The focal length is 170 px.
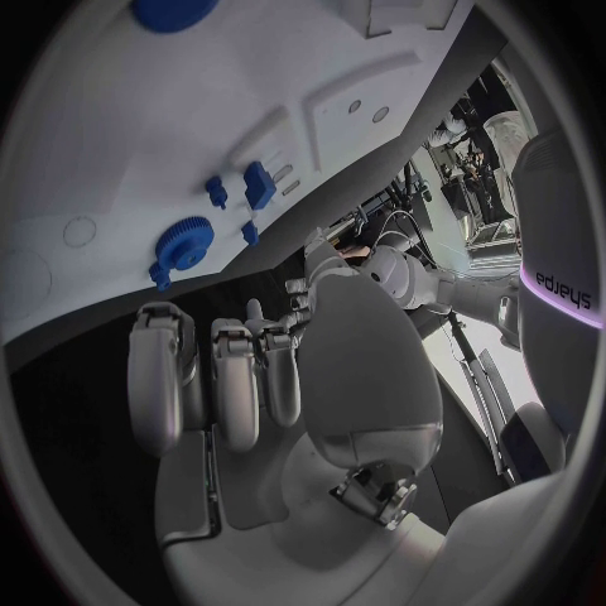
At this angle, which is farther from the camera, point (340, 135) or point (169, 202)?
point (340, 135)

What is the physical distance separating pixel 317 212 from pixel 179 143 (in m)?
0.375

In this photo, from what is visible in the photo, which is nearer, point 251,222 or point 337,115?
point 337,115

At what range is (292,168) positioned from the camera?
15.1 cm

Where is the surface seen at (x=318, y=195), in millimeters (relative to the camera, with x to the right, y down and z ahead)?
(37, -165, 300)

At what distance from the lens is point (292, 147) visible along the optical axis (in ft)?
0.400

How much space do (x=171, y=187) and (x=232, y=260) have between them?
0.797ft

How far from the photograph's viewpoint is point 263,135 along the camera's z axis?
94 mm

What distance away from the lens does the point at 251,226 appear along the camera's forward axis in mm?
213

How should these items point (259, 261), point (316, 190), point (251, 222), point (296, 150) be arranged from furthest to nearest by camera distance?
point (259, 261)
point (316, 190)
point (251, 222)
point (296, 150)

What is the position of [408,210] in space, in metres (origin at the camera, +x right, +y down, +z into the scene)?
(0.520, -0.353, 0.667)

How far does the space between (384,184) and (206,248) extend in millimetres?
638

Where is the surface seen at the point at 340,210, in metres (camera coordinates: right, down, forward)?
(0.136, -0.245, 0.522)

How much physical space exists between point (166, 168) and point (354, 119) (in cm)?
15.9

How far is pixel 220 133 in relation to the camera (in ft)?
0.251

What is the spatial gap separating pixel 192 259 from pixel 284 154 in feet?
0.397

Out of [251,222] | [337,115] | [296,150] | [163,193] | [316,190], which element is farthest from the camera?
[316,190]

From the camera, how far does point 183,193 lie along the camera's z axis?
9.8 cm

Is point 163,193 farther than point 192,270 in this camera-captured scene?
No

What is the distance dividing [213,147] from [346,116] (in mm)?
114

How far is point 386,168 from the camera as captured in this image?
36.3 cm

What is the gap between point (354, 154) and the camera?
198mm

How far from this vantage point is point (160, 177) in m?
0.071
